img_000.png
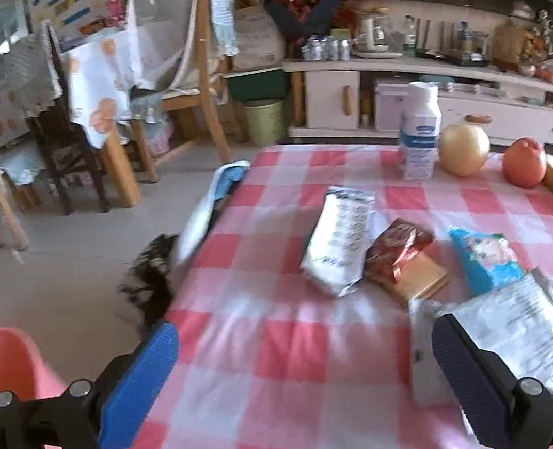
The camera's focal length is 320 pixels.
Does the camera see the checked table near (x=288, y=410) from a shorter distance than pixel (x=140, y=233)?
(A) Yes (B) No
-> A
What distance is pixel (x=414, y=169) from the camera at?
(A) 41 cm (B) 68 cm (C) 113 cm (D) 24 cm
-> A
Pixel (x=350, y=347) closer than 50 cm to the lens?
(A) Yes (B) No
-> A
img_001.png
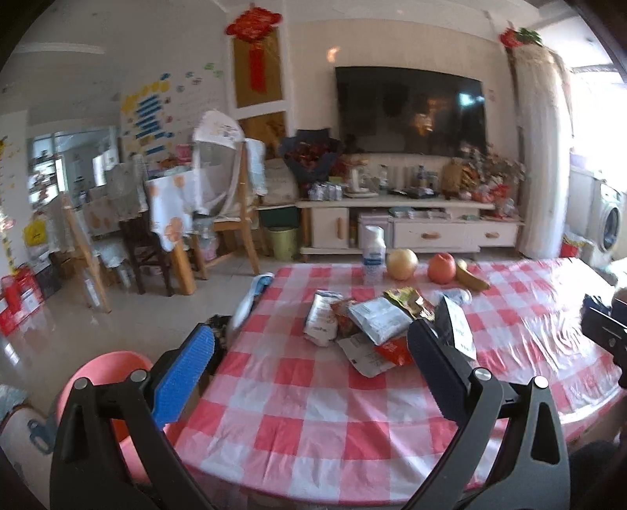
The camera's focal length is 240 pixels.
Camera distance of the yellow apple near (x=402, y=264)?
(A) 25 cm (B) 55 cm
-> B
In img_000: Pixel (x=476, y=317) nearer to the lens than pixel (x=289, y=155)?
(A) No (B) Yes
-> B
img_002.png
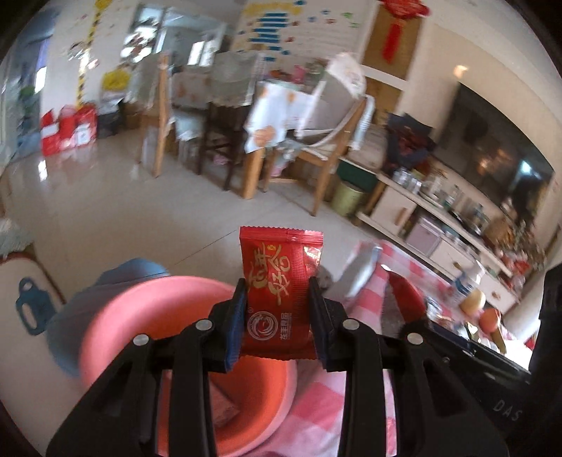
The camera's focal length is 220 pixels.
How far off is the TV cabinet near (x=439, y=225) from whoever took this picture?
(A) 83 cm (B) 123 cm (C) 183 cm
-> B
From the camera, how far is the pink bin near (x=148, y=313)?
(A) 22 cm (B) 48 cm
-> A
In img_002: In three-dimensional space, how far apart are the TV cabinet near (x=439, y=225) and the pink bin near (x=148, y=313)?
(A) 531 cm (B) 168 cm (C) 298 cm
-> B
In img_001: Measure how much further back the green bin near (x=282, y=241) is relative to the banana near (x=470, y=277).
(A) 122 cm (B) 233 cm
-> A
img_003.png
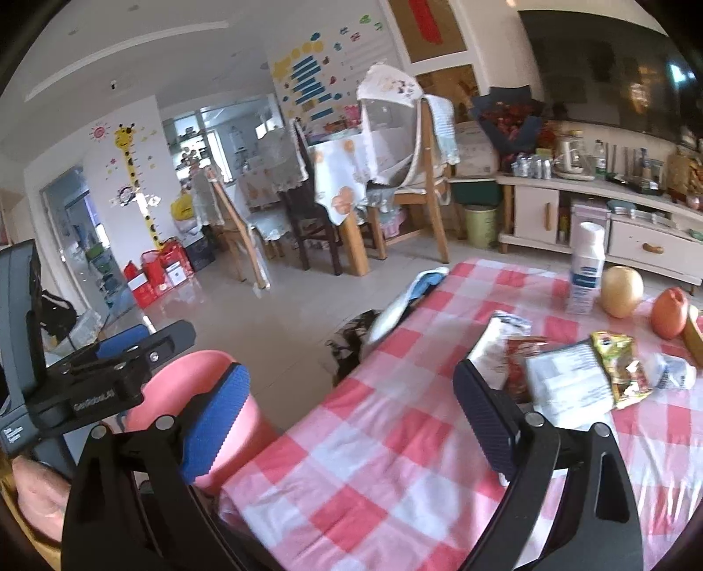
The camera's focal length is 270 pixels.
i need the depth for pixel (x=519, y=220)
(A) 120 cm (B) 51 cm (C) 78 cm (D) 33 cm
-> A
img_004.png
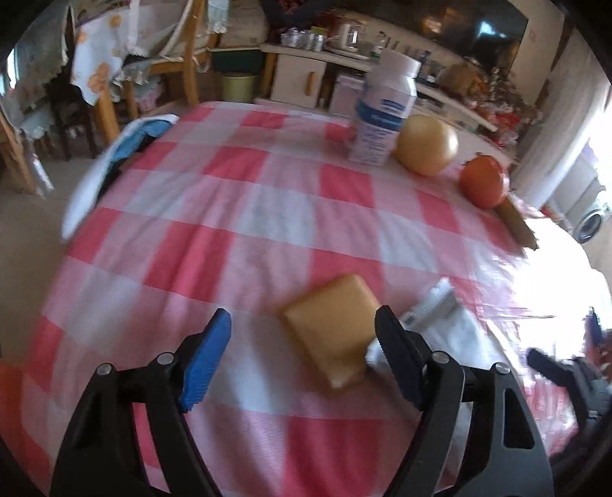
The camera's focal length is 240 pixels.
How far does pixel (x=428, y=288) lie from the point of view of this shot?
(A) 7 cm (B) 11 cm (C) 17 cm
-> C
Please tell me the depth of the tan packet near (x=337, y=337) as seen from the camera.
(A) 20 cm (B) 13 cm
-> B
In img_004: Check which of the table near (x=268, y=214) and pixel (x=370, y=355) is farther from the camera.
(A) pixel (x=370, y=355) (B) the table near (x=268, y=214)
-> B
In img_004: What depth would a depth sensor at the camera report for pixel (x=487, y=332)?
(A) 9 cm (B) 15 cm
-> B
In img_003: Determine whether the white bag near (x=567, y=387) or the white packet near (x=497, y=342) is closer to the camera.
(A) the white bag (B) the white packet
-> A
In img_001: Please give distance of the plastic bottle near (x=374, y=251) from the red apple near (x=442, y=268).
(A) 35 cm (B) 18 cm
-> B
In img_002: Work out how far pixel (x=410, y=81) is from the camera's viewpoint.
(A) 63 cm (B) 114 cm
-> B
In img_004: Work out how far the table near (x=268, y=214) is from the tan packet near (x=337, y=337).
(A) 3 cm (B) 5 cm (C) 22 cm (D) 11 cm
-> D
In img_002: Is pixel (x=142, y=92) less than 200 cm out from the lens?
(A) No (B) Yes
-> B
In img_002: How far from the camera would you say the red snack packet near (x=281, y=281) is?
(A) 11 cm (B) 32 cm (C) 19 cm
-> A
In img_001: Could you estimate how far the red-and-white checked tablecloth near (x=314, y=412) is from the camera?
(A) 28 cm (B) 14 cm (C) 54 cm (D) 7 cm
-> A
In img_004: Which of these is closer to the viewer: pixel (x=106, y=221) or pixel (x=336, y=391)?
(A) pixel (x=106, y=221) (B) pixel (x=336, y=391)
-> B
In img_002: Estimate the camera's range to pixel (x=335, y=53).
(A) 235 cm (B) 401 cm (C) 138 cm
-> C
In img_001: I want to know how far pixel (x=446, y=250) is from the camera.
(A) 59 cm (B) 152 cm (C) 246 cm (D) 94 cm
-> B
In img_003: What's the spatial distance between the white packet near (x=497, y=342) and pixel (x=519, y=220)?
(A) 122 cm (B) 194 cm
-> A
